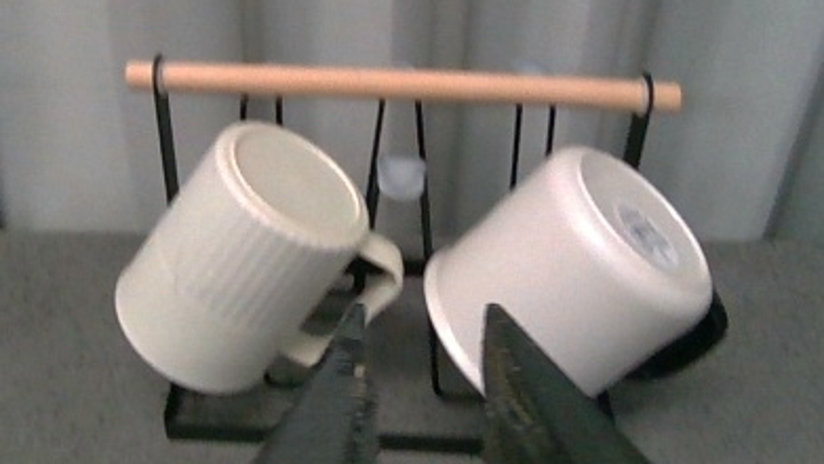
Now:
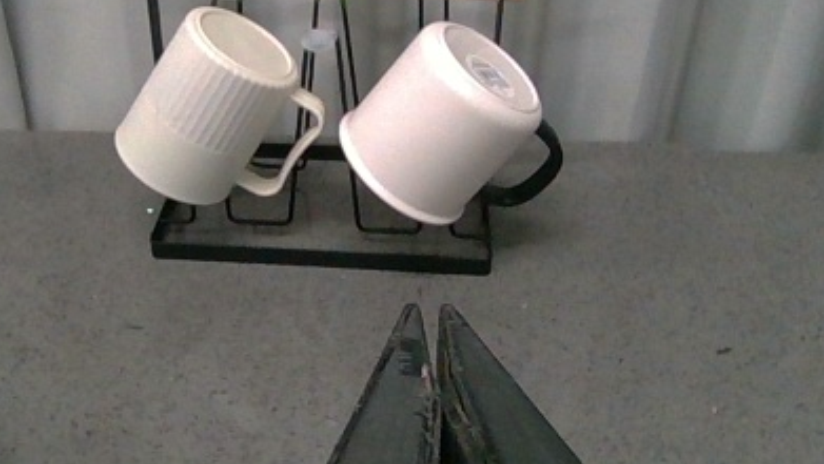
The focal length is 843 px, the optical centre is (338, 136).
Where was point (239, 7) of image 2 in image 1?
[277, 112]
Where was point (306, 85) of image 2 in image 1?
[374, 223]
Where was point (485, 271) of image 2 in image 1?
hidden
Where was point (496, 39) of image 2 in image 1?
[627, 155]
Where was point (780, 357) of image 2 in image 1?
out of view
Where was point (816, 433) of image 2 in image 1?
out of view
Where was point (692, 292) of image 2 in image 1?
out of view
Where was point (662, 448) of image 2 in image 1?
out of view
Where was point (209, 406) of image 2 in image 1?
out of view
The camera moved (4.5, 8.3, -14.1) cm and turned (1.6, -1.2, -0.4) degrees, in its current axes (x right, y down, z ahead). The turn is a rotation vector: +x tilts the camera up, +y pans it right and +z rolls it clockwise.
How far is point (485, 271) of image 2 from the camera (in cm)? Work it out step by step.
Match in image 1: hidden, so can't triangulate
Depth ≈ 54.6 cm
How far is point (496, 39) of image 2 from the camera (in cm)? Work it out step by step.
Match in image 1: (627, 155)
Lens distortion: small
Corrected for the turn = (627, 155) rotated by (-1.6, 1.2, 0.4) degrees = (647, 181)
Parallax in x = 647 − 496 = 151 px
Pixels from centre = 647 − 338 = 309 px
Depth = (focal length × move right − pixels from centre × move ahead) ÷ parallax = (843 × 4.5 − 309 × (-14.1)) ÷ 151 = (3793.5 − (-4356.9)) ÷ 151 = 8150.4 ÷ 151 = 54.0 cm
